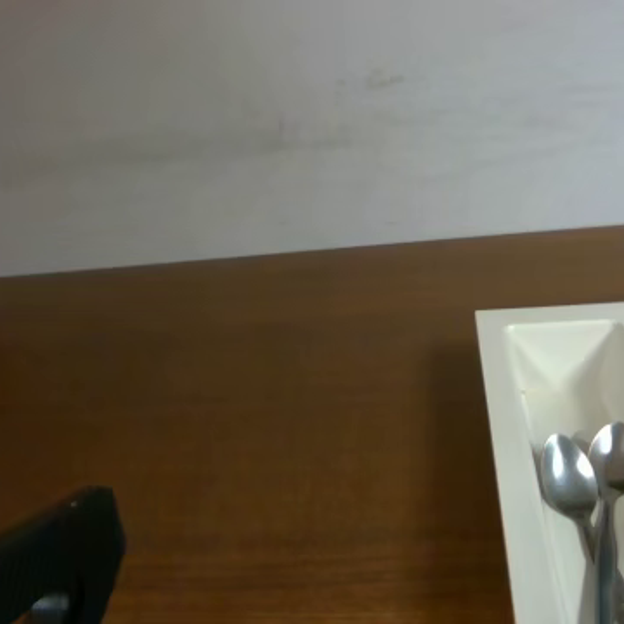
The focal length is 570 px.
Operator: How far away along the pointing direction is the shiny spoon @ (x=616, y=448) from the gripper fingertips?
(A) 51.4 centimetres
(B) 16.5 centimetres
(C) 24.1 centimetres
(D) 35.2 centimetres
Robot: B
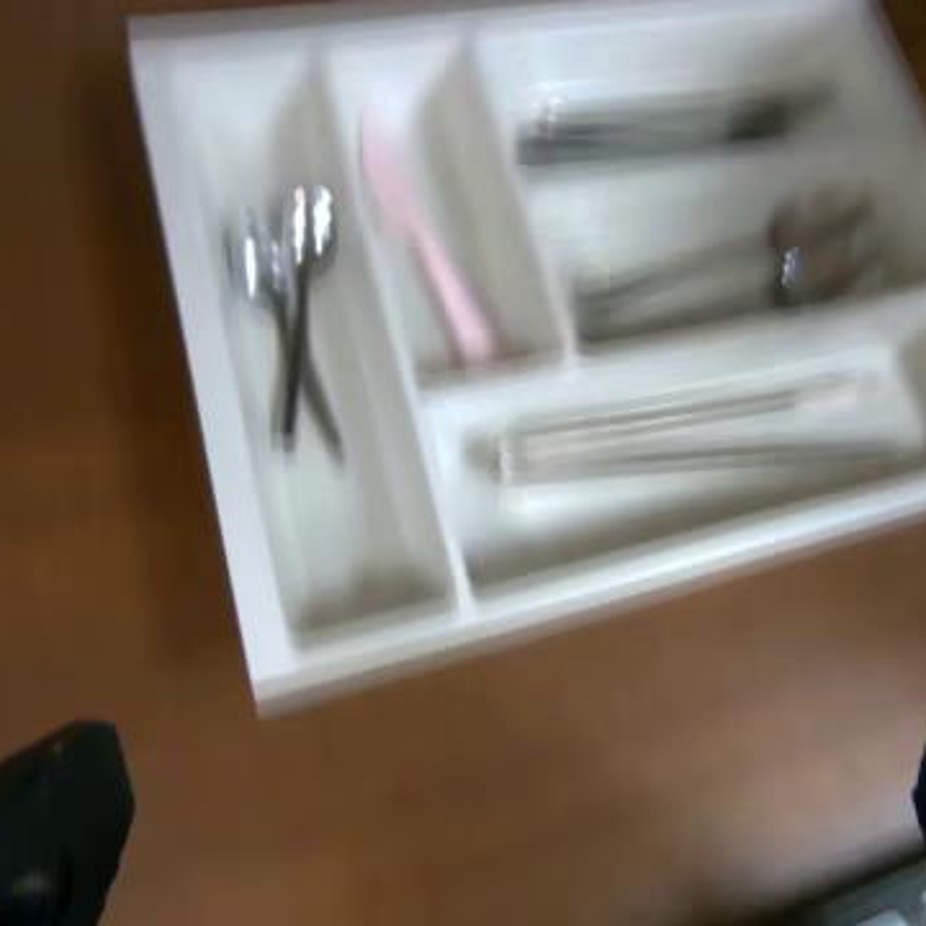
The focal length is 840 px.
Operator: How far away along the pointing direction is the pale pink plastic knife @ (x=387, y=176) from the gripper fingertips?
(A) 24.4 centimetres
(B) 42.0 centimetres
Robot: B
